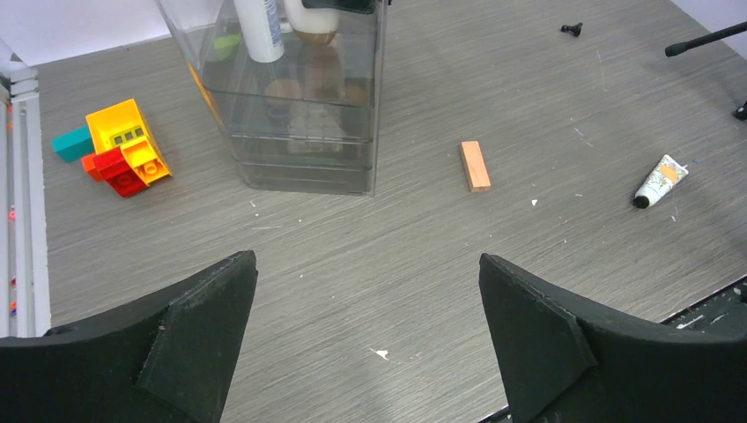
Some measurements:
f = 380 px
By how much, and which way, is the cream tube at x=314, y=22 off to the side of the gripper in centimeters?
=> left: 6.5 centimeters
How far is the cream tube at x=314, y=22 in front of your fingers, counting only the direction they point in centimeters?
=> 37.0 centimeters
